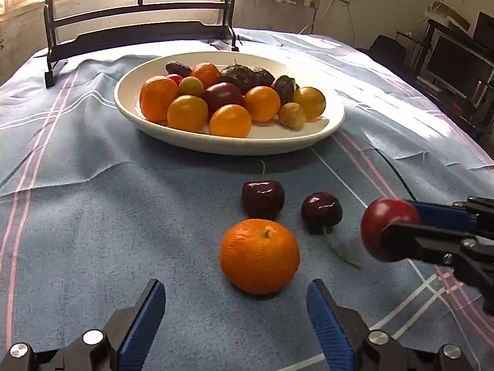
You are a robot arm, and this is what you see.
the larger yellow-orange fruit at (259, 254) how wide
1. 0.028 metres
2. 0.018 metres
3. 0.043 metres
3
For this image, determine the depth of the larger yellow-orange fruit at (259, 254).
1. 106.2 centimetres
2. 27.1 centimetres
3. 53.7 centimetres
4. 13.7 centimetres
4
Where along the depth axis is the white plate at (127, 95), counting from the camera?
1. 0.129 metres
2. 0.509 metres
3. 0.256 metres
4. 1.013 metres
3
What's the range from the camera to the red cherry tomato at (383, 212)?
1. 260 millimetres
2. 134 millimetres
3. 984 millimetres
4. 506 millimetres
2
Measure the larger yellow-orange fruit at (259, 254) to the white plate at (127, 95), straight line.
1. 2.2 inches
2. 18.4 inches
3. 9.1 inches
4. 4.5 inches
3
